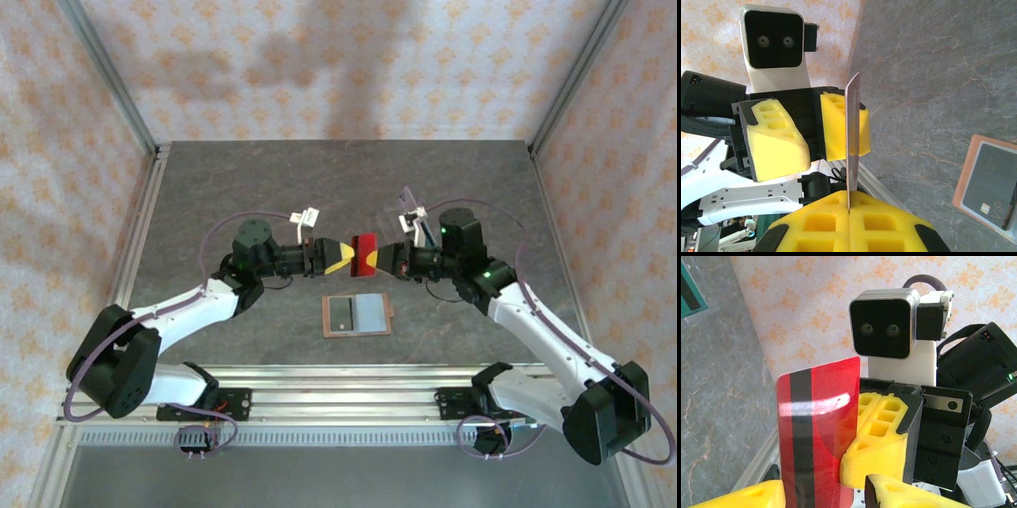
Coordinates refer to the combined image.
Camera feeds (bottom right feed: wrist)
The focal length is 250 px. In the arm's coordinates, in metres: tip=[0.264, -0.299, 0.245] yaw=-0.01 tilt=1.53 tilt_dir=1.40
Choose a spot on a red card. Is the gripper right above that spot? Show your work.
Red card: at (813, 451)
Where the gripper would land: (802, 492)
Gap right in the image ≈ -0.006 m (measured in the arm's xy plane; from this camera angle, the point appears right of the landing spot)
Gap up in the image ≈ 0.013 m
Image right, in the arm's axes = (cos(yaw), sin(yaw)) = (cos(-0.01), sin(-0.01)) = (1.000, -0.010)
Image up, in the arm's axes = (-sin(yaw), cos(yaw)) = (0.010, 1.000)
Move = gap right × image right + gap up × image up = -0.006 × (1.000, -0.010) + 0.013 × (0.010, 1.000) = (-0.006, 0.013) m
Goal = tip + move = (0.264, -0.299) + (-0.006, 0.013) = (0.258, -0.286) m
Length of the move = √((-0.006)² + 0.013²) = 0.014 m
Lined up (within 0.02 m)? 0.014 < 0.02, so yes
